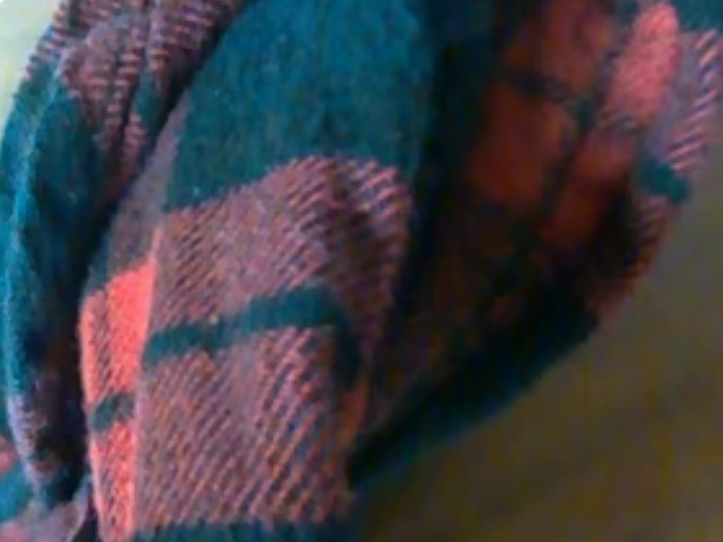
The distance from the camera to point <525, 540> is 18.6 cm.
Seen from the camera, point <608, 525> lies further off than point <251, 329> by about 11.0 cm.
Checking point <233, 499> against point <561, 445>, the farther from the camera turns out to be point <561, 445>.
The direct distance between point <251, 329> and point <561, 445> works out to 13.3 cm.
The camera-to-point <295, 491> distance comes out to 6.5 cm.
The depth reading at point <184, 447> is 6.7 cm.
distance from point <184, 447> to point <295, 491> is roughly 1.0 cm
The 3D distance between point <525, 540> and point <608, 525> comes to 1.7 cm.
